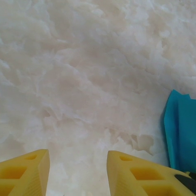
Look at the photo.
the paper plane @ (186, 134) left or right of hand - right
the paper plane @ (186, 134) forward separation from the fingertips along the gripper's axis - 121 mm
